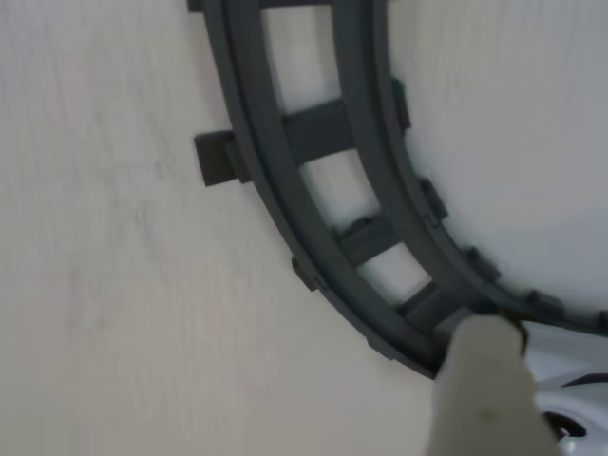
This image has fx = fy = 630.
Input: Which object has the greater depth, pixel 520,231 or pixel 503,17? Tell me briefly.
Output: That would be pixel 520,231.
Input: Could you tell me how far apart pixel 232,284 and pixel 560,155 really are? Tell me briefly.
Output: ~2.9 inches
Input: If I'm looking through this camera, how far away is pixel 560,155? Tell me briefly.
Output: 4.9 inches.
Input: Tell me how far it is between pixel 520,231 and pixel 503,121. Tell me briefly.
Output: Somewhere around 1.0 inches.
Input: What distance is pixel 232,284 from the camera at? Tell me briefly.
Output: Around 5.1 inches.
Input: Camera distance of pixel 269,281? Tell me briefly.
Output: The camera is 5.1 inches from pixel 269,281.
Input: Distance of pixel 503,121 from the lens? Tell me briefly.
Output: Roughly 4.7 inches.
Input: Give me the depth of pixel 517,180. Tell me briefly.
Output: About 5.0 inches.
